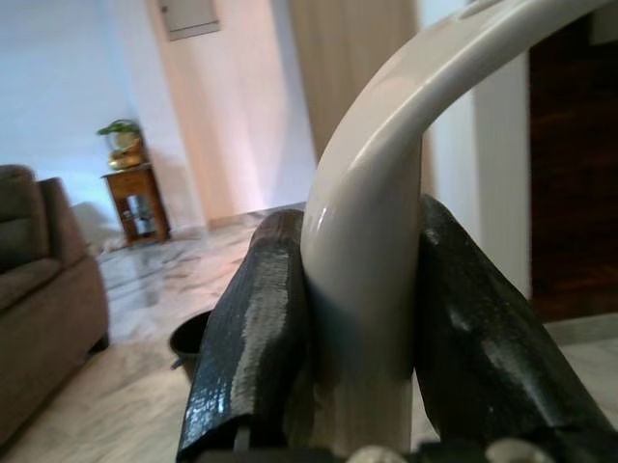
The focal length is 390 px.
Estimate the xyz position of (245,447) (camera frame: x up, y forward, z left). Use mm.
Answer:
(-48, 84, 14)

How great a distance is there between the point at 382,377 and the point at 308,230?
0.031 metres

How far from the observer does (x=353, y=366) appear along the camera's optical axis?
0.072m

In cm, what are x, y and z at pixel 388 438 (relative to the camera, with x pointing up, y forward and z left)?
(-4.3, 7.9, -1.6)

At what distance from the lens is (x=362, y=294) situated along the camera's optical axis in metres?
0.065

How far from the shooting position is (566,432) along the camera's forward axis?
0.242ft

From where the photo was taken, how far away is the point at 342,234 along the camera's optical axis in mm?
62

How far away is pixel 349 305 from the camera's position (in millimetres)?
67

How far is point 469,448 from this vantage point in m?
0.078

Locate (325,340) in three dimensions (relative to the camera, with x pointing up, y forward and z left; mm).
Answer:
(-21, 71, -3)

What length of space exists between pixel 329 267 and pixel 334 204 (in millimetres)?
11

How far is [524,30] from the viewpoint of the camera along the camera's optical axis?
0.292ft

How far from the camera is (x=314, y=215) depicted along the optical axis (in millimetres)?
65

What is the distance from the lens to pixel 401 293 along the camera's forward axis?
6.7 cm
